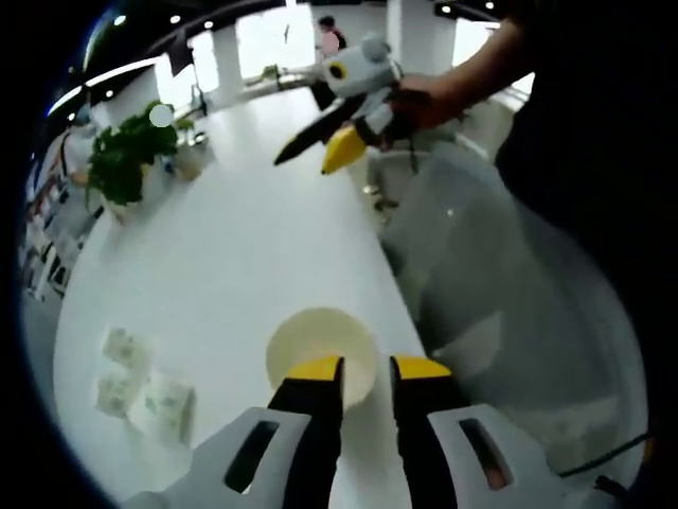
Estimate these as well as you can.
What's the camera depth reading for the spot at 250,246?
(1) 16 cm
(2) 31 cm
=> 2
Could you estimate how far the bench near 244,244 is from the camera?
(1) 113 cm
(2) 31 cm
(3) 74 cm
(4) 48 cm
=> 2
distance from camera to the spot at 434,214?
(1) 25 cm
(2) 12 cm
(3) 9 cm
(4) 17 cm
=> 1
Compute the depth of the spot at 371,311 in camera coordinates.
(1) 45 cm
(2) 25 cm
=> 2
As seen in the photo, which lies farther from the camera: the spot at 440,249 or the spot at 324,87?
(1) the spot at 324,87
(2) the spot at 440,249
=> 1
